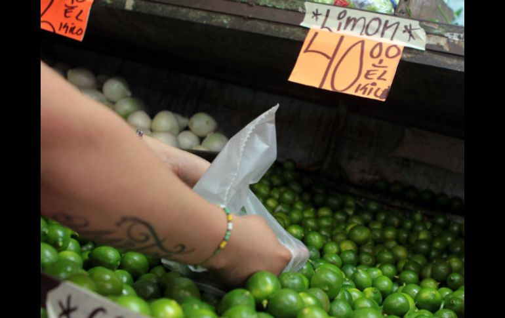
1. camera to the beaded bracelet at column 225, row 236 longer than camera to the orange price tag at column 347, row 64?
No.
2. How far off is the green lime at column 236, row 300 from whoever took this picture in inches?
33.0 inches.
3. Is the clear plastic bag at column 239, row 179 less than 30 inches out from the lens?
No.
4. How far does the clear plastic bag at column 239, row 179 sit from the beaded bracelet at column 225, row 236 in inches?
5.5 inches.
